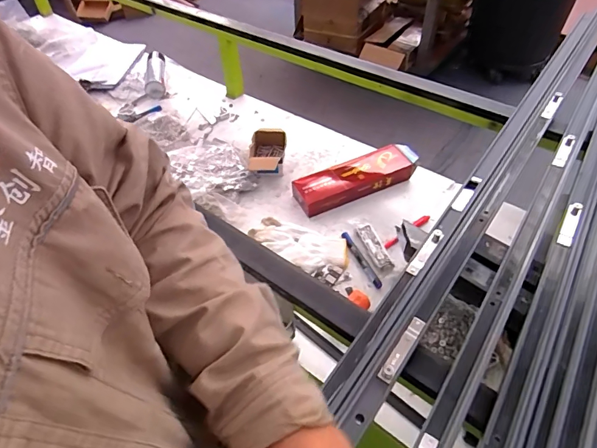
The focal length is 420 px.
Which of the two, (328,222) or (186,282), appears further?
(328,222)

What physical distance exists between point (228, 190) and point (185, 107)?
0.454 m

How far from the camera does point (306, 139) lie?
3.854 feet

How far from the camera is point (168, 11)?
123.8cm

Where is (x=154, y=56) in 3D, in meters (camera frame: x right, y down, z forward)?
(-0.493, -0.574, 1.403)

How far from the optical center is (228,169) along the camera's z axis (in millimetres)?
1073

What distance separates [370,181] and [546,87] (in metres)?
0.394

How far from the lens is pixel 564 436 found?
418 millimetres

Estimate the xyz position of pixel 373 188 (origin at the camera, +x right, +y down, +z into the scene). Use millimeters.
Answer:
(176, -86, 1007)

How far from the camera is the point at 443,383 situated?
19.06 inches

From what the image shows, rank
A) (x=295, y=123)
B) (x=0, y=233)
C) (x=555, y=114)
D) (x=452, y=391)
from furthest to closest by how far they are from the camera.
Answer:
(x=295, y=123) → (x=555, y=114) → (x=452, y=391) → (x=0, y=233)

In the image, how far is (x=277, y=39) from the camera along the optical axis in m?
1.053

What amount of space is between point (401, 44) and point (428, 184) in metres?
1.482

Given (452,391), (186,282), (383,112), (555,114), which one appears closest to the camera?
(186,282)

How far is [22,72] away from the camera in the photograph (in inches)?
9.00

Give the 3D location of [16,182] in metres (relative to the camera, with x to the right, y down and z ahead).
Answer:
(-0.141, -0.021, 0.206)

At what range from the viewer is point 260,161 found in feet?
3.477

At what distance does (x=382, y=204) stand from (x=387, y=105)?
4.363 feet

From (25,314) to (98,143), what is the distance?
12.7 cm

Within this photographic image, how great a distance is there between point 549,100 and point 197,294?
0.759m

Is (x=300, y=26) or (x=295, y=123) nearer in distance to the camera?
(x=295, y=123)

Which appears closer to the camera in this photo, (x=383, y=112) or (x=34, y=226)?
(x=34, y=226)

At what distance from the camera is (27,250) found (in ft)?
0.687
